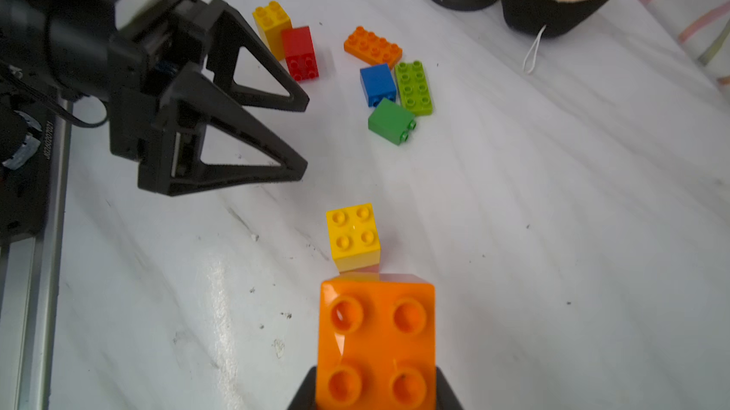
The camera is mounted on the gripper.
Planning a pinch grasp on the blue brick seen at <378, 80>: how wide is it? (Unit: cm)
3.4
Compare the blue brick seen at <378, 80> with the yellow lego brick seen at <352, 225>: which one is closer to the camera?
yellow lego brick
